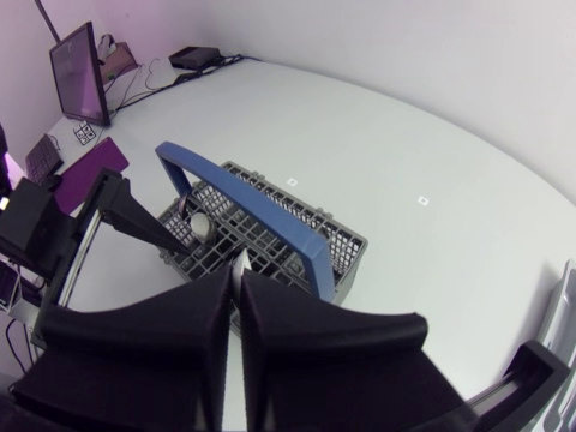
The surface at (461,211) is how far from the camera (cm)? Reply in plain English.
In camera coordinates, the surface at (461,211) has a depth of 39.8 centimetres.

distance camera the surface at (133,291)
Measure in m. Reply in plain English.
The distance from the camera to the surface at (133,291) is 0.387 metres.

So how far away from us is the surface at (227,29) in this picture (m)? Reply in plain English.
The z-distance from the camera to the surface at (227,29) is 0.833 metres.

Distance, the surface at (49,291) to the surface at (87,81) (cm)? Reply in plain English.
distance from the surface at (49,291) to the surface at (87,81) is roughly 91.7 centimetres

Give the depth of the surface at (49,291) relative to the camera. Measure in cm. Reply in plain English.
The distance between the lens and the surface at (49,291) is 13.6 centimetres.

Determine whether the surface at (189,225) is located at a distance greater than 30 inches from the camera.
No

